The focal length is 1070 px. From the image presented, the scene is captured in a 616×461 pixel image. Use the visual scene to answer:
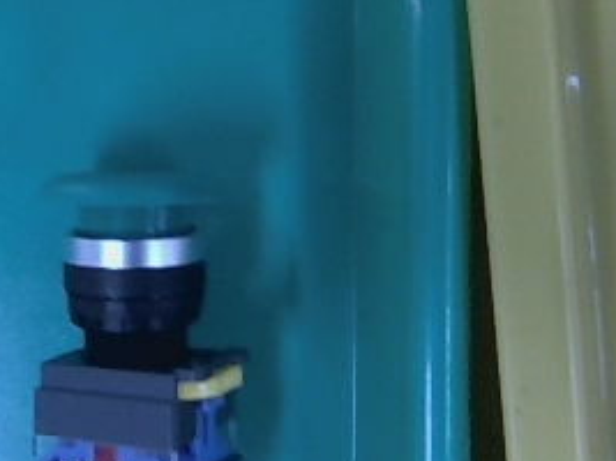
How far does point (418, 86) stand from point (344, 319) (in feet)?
0.18

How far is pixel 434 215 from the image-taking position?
211mm

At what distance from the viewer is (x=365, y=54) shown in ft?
0.75

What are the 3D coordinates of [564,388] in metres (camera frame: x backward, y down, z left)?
(-0.210, 0.029, -0.047)

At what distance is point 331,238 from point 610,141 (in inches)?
2.38

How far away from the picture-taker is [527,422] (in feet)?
0.69

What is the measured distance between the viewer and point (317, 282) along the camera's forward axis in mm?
238

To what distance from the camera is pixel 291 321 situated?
0.784 feet

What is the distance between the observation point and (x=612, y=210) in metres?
0.23

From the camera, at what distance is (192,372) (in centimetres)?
20.2

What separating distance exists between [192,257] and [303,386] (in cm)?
4.8

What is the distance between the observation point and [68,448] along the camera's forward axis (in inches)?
8.10

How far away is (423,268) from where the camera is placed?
0.698 ft

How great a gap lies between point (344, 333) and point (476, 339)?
0.098 feet

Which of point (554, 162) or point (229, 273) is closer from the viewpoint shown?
point (554, 162)

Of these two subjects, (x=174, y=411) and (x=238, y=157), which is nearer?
(x=174, y=411)

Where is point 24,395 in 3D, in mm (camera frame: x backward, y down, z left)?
(-242, 38, 65)

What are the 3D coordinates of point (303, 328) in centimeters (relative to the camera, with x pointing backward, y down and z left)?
(-23.9, 2.1, 0.1)

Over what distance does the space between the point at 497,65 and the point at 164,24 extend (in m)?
0.07

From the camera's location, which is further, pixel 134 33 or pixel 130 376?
pixel 134 33
